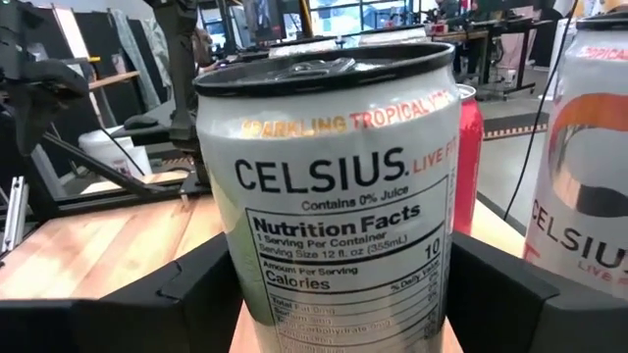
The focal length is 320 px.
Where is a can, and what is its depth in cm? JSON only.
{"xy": [328, 126], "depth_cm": 5.3}
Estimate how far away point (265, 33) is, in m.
1.081
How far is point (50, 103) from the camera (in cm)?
39.3
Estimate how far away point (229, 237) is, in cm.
7.5
